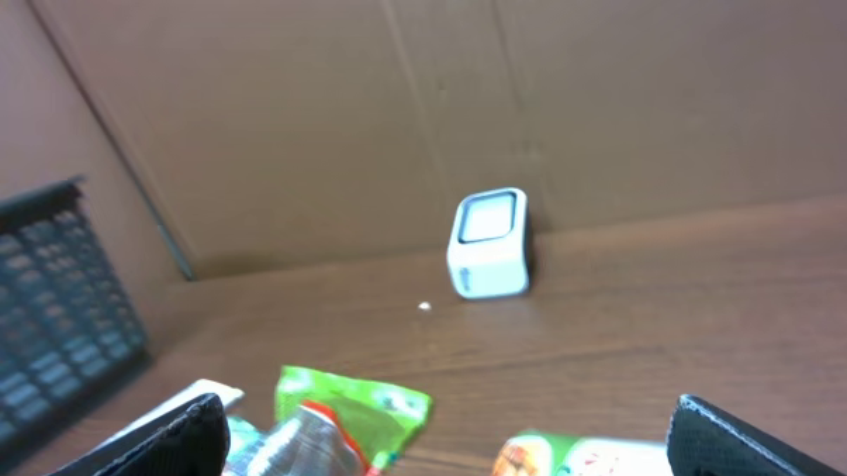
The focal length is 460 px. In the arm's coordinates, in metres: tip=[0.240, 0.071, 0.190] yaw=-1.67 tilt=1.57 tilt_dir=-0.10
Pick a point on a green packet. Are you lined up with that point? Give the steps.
Green packet: at (557, 471)
Where the gripper would land if lowered straight down: below the picture
Gap right in the picture: about 0.017 m
Gap up in the picture: about 0.085 m
Picture right, in the arm's axes = (cos(yaw), sin(yaw)) = (cos(-1.67), sin(-1.67)) = (-0.099, -0.995)
Picture up, in the arm's axes = (-sin(yaw), cos(yaw)) = (0.995, -0.099)
Move = gap right * picture right + gap up * picture up = 0.017 * (-0.099, -0.995) + 0.085 * (0.995, -0.099) = (0.083, -0.025) m
New position = tip + move = (0.240, 0.071) + (0.083, -0.025) = (0.323, 0.046) m
Distance to move = sqrt(0.083^2 + (-0.025)^2) = 0.087 m
Lined up (within 0.02 m)? 0.087 >= 0.02, so no
